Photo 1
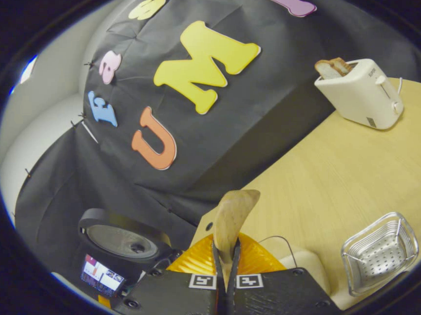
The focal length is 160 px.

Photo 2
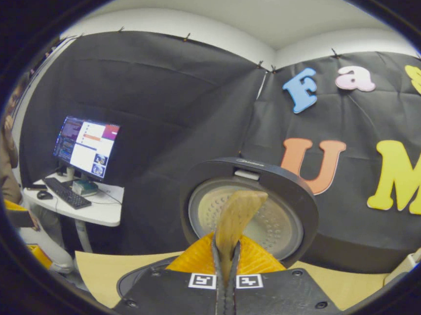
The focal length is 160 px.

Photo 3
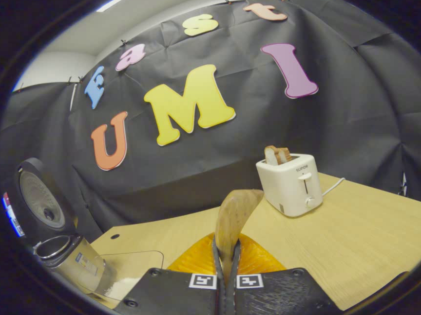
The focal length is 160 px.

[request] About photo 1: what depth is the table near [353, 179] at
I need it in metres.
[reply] About 0.23 meters.
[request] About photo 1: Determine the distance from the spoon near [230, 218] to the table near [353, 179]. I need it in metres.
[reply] About 0.31 meters.
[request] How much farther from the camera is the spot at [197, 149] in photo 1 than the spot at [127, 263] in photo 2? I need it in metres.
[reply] 0.42 meters.
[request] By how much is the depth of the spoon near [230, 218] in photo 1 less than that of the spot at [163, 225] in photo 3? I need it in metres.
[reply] 0.49 meters.
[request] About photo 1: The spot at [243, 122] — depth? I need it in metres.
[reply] About 0.57 meters.
